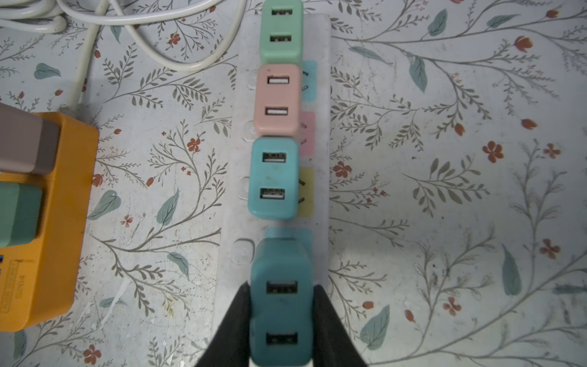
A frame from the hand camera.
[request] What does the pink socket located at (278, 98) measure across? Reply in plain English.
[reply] Best guess: 25 millimeters.
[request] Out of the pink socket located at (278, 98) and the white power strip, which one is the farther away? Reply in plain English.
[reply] The white power strip is deeper.
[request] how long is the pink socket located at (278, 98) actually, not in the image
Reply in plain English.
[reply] close to 40 millimeters
